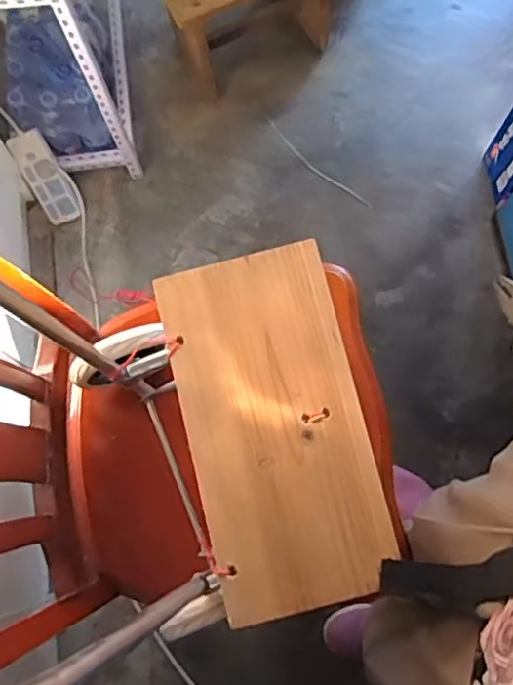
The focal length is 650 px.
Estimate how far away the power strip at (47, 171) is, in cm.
133.5
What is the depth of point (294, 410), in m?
0.628
